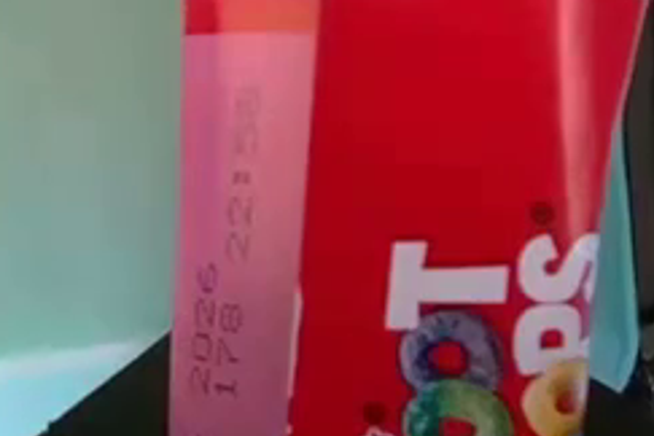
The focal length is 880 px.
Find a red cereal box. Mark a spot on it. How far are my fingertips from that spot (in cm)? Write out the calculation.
Where the fingertips would meet: at (348, 362), depth ~ 10.9 cm
Red cereal box: at (407, 55), depth ~ 6.3 cm
Ahead = object depth - fingertip depth = 6.3 - 10.9 = -4.6 cm
Right of the fingertips ~ 0.0 cm
Down from the fingertips ~ -3.0 cm
Straight-line distance = sqrt(ahead**2 + right**2 + down**2) = sqrt((-4.6)**2 + 0.0**2 + (-3.0)**2) = 5.5 cm
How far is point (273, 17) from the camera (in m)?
0.065
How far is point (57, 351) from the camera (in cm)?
24.2
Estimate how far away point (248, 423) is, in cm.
6.8
